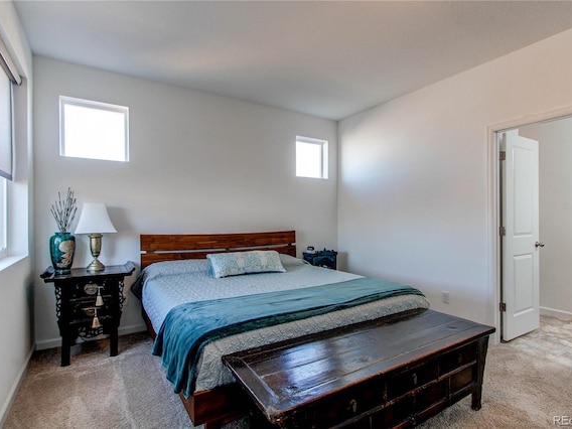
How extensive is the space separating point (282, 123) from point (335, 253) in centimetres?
190

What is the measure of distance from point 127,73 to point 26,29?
0.83 meters

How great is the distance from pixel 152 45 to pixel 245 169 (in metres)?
1.65

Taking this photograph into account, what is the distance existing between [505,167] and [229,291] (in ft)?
9.17

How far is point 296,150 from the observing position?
4411 millimetres

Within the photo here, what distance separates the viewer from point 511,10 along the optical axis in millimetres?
2149

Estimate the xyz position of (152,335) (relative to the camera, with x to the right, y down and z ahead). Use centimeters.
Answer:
(-118, 107, 282)

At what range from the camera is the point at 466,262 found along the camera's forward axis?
3.10m

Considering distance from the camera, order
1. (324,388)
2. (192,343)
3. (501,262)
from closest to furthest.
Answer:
(324,388), (192,343), (501,262)

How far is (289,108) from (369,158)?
4.12 ft

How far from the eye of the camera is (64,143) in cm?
310

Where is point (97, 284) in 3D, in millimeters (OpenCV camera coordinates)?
(-1616, 600, 2751)

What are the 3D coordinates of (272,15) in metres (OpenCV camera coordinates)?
(-0.09, -1.43, 2.26)

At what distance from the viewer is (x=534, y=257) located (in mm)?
3235

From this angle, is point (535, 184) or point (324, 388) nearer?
point (324, 388)

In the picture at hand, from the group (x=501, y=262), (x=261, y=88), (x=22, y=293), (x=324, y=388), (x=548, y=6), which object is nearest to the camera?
(x=324, y=388)

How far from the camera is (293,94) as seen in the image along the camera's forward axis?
145 inches

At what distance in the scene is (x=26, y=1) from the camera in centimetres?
217

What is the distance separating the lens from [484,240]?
116 inches

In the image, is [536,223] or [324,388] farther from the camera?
[536,223]

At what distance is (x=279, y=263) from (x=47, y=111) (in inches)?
102

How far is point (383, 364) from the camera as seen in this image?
58.8 inches

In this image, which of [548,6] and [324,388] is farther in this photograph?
[548,6]
